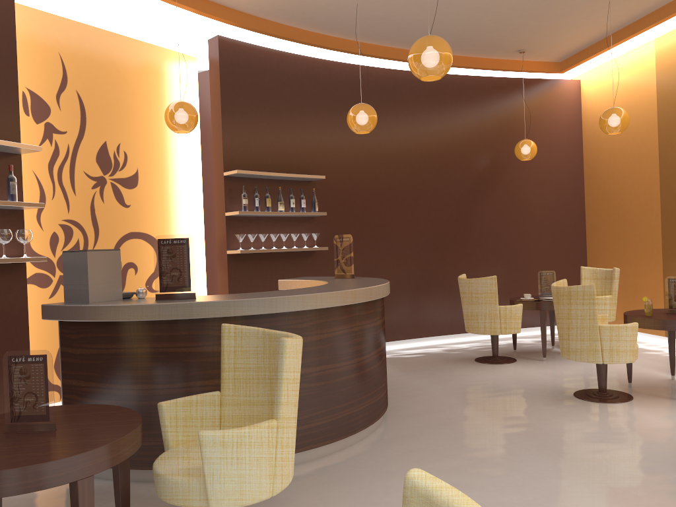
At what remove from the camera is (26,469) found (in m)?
2.01

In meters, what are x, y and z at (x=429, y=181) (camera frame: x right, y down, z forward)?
(1.28, -1.01, 8.19)

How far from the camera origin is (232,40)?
6613 mm

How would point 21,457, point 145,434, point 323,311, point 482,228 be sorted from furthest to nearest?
point 482,228 → point 323,311 → point 145,434 → point 21,457

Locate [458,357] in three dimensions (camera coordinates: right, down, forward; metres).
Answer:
(1.47, 1.27, 7.14)

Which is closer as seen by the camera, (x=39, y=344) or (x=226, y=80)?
(x=39, y=344)

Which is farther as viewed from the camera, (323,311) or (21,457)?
(323,311)

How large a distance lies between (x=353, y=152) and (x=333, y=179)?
0.50m

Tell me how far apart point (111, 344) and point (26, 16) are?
3.77 m

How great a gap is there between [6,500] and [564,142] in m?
8.22

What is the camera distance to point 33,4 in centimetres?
570

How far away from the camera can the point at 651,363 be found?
20.9 ft

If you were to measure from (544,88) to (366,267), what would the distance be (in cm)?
392

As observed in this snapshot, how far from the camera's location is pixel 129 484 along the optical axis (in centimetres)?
273

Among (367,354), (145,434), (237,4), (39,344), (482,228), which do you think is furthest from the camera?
(482,228)

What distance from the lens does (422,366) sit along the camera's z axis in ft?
22.0

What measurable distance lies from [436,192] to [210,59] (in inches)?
138

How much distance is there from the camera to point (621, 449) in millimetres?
3827

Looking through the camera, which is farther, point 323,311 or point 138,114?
point 138,114

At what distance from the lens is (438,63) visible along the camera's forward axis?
12.5 feet

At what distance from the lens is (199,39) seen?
6.80 m

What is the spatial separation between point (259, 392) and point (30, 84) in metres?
4.30

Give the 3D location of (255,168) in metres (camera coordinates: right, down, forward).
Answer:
(-0.96, -0.99, 6.79)
